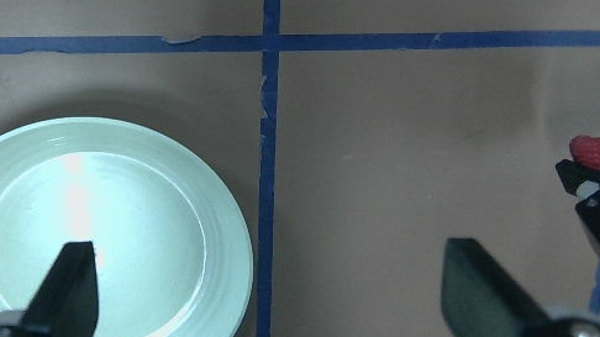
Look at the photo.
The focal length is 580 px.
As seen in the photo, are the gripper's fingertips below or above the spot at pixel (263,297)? The gripper's fingertips appear above the spot at pixel (263,297) in the photo.
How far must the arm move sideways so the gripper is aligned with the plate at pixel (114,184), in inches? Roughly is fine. It comes to 3 inches to the left.
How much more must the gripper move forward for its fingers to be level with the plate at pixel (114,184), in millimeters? Approximately 186 millimeters.
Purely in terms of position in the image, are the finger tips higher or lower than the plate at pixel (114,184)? In the image, the finger tips appear lower than the plate at pixel (114,184).
